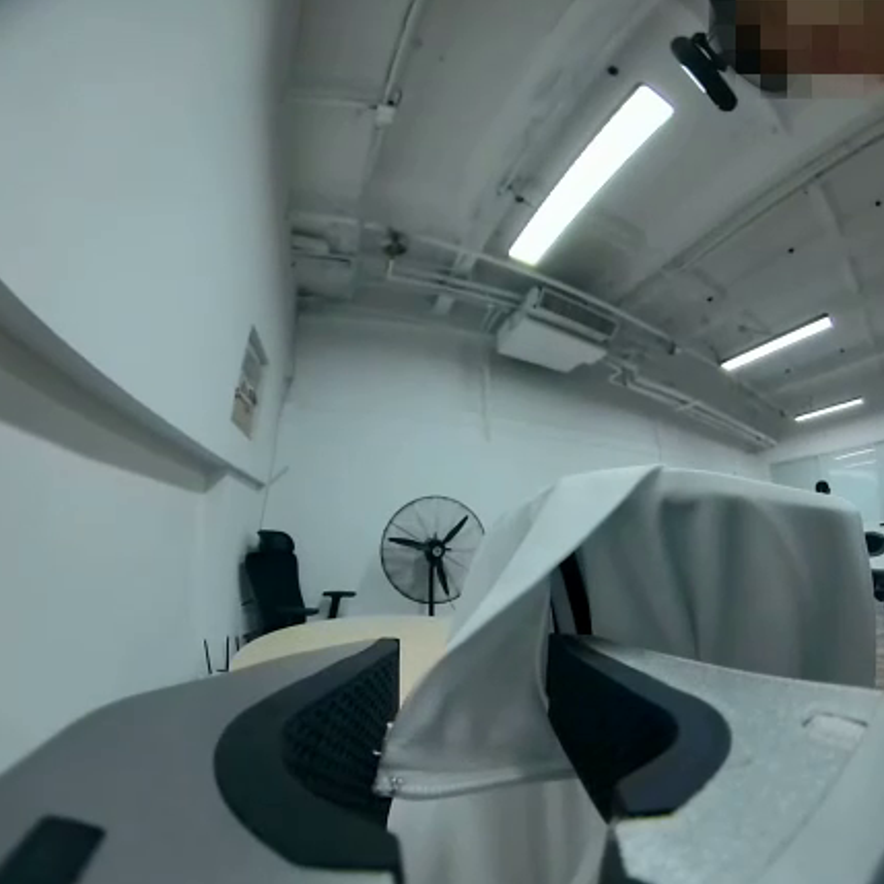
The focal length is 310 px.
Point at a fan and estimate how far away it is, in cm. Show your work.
Location: (431, 538)
Endpoints: (408, 599), (447, 497)
Size in pixels = √((447 − 408)² + (599 − 497)²) = 109 px
Physical size ≈ 81.4 cm
Distance from the camera = focal length × physical size ÷ size in pixels = 310 × 81.4 ÷ 109 = 231.5 cm
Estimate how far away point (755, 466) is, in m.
5.583
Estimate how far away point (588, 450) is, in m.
3.391
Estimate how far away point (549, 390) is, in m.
3.276
